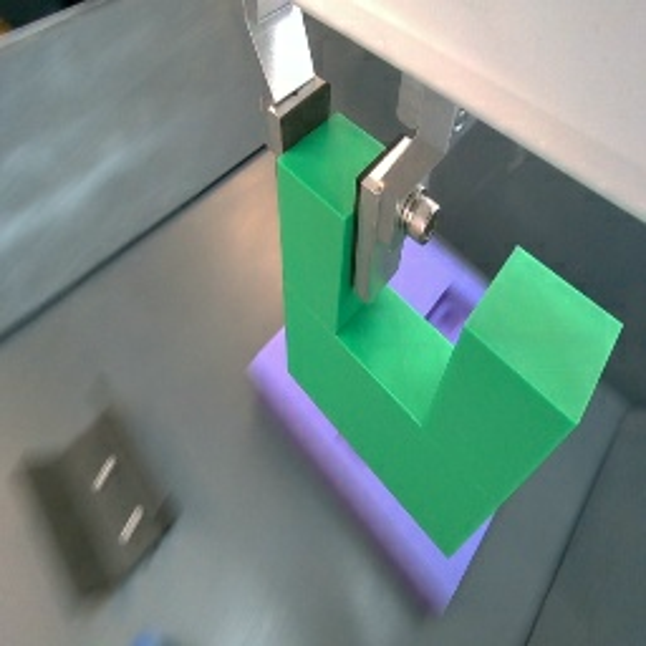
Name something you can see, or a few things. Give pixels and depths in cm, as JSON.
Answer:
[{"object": "dark olive U-shaped block", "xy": [102, 495], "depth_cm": 37.2}, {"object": "purple board", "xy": [299, 405], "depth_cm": 36.9}]

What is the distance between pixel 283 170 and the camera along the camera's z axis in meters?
0.13

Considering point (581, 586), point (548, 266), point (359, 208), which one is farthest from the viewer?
point (548, 266)

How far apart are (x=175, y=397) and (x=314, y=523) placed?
7.07 inches

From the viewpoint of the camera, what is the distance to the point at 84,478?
37.8cm

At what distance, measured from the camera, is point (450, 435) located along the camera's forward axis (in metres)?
0.12

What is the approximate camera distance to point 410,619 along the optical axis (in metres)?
0.34

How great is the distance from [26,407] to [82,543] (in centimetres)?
15.0

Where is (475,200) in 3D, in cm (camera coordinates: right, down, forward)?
(20.0, -11.5, 49.0)

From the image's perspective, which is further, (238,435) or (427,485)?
(238,435)

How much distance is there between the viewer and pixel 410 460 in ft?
0.48

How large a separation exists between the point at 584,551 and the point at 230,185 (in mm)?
527

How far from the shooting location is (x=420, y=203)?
109mm

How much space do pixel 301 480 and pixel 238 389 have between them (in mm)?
103

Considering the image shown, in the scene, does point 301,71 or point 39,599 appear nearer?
point 301,71

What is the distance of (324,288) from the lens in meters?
0.14

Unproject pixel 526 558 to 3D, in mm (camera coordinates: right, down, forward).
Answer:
(198, 167, 368)

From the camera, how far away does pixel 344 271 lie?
0.421ft
